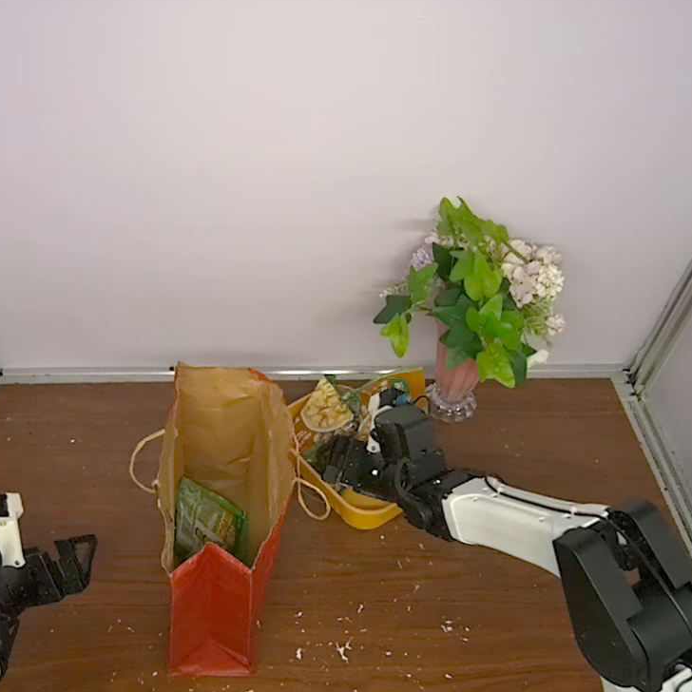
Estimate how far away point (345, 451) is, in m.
0.918
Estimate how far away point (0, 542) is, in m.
0.815
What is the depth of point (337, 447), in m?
0.912
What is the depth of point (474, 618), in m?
0.942
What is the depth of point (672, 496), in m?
1.090
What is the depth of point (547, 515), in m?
0.611
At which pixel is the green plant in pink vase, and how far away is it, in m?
(489, 293), 0.903 m
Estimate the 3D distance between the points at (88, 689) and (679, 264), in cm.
108.5
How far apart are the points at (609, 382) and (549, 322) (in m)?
0.339
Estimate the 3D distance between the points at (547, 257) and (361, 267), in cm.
27.0
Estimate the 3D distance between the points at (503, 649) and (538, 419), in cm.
43.5
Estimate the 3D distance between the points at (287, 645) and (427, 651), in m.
0.185
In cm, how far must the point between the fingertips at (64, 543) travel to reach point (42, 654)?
15.6
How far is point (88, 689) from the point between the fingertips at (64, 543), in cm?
19.0
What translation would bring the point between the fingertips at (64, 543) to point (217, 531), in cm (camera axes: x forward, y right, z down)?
7.7, 19.7, -0.4
